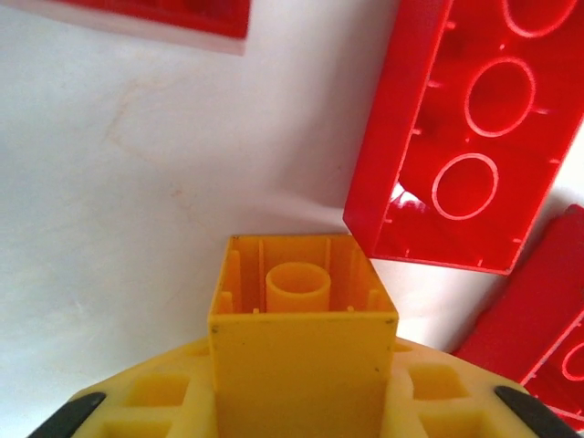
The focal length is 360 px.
(1) Which one is closer to the lens, the spot at pixel (384, 175) or the spot at pixel (197, 317), in this image?
Solution: The spot at pixel (384, 175), it seems.
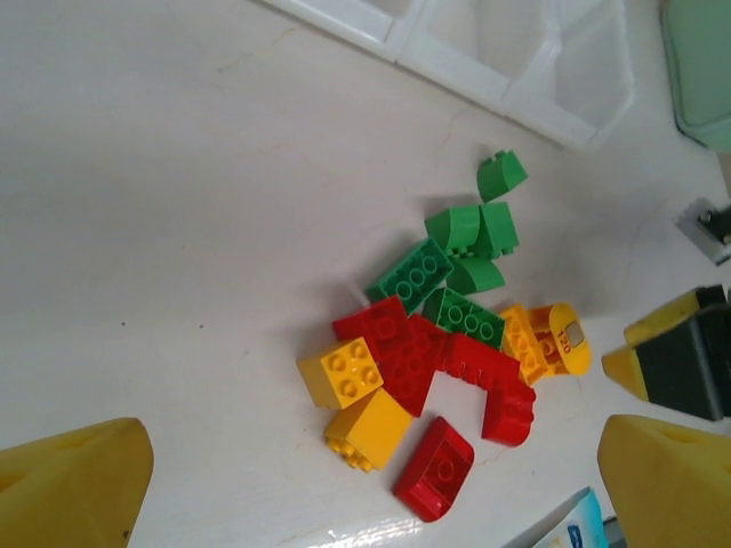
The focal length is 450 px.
(2) Which one is closer to the lens, the spot at pixel (125, 481) or the spot at pixel (231, 143), in this image?
Solution: The spot at pixel (125, 481), it seems.
